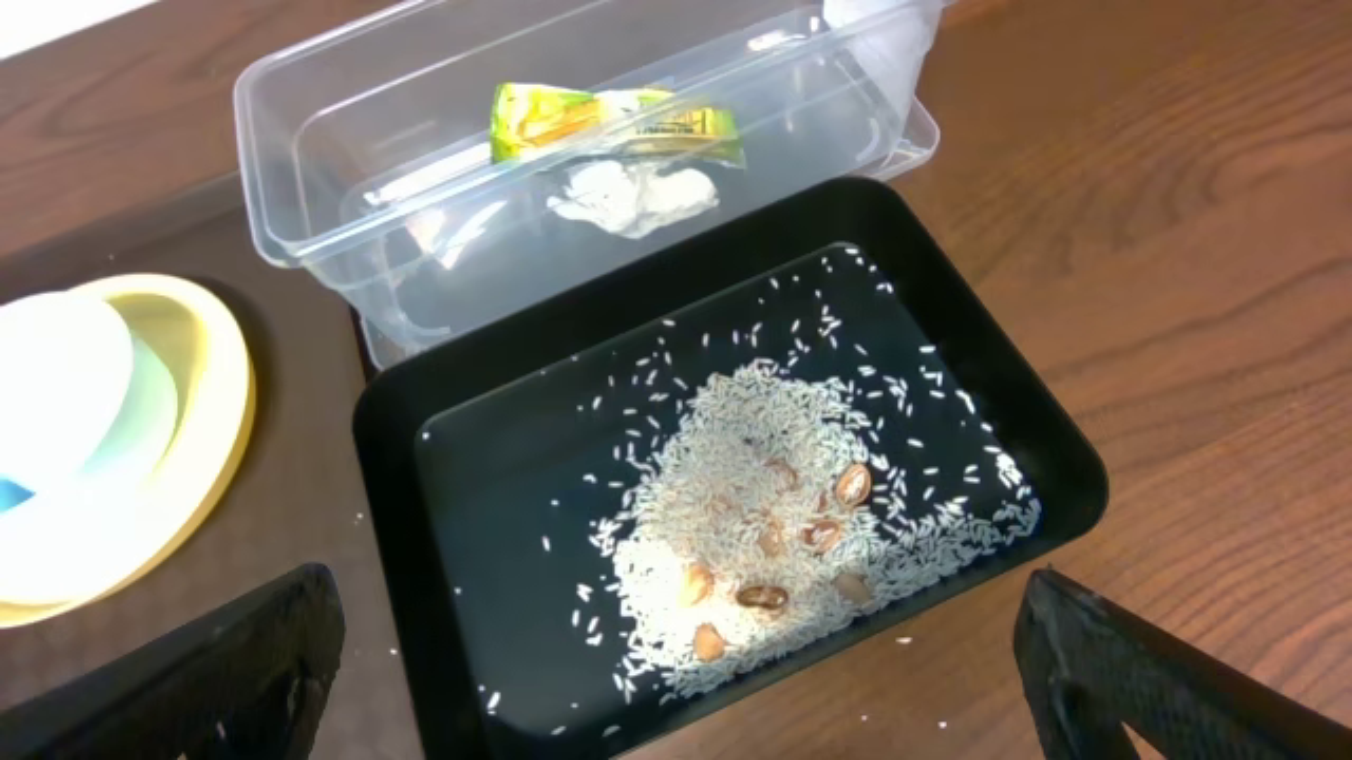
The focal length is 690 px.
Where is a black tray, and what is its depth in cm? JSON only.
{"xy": [480, 429], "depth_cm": 33.0}
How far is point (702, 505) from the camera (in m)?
0.30
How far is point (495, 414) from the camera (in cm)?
33.2
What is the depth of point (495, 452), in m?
0.32
